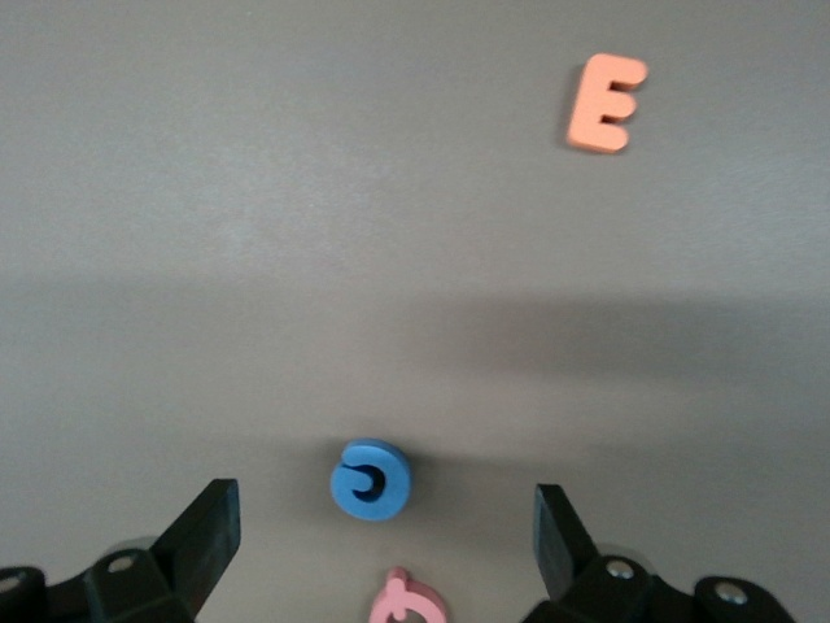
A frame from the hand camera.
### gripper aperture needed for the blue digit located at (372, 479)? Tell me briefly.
The blue digit located at (372, 479) measures 31 millimetres across.

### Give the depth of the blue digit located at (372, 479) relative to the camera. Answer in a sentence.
Seen from the camera, the blue digit located at (372, 479) lies at a depth of 204 millimetres.

